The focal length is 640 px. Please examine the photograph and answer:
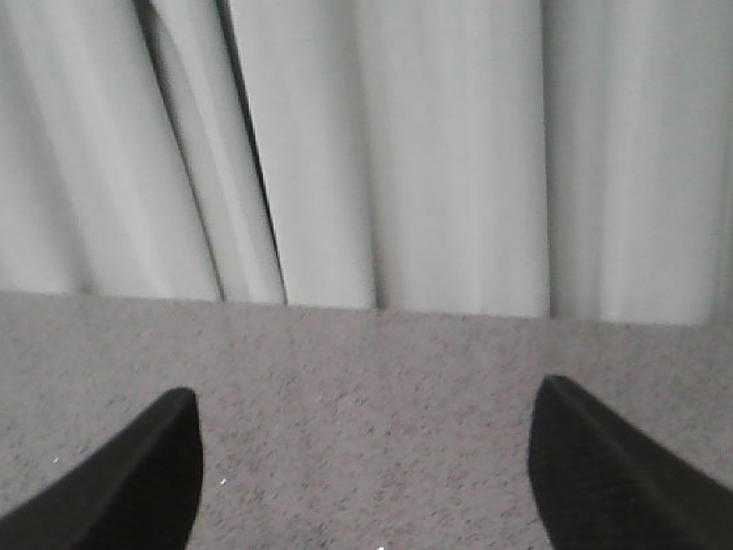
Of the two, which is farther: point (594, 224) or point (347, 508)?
point (594, 224)

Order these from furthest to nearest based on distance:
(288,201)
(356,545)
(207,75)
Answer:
1. (288,201)
2. (207,75)
3. (356,545)

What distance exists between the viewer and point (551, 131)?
53.5 cm

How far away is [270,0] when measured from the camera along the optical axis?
1.677ft

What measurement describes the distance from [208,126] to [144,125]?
2.73 inches

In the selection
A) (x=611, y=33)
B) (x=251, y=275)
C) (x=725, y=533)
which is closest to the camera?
(x=725, y=533)

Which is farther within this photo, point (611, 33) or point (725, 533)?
point (611, 33)

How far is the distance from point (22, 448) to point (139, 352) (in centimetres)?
13.3

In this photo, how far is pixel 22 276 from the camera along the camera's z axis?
0.762 meters

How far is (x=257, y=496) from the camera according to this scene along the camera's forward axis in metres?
0.457

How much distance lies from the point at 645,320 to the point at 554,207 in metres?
0.133

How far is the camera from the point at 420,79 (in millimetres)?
541

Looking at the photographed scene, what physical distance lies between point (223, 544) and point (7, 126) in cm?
48.4

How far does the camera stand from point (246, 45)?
0.533 m

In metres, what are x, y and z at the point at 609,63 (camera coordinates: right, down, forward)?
(0.188, -0.164, 0.495)

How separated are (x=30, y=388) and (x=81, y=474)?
0.590m

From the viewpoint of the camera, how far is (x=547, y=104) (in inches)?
20.65

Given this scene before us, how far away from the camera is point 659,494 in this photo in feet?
0.250

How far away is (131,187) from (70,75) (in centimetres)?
11.8

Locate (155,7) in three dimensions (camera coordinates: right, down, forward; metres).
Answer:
(-0.185, -0.235, 0.560)

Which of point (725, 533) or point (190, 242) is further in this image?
point (190, 242)

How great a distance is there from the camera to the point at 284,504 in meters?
0.448

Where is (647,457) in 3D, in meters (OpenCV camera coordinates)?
(0.037, 0.024, 0.085)
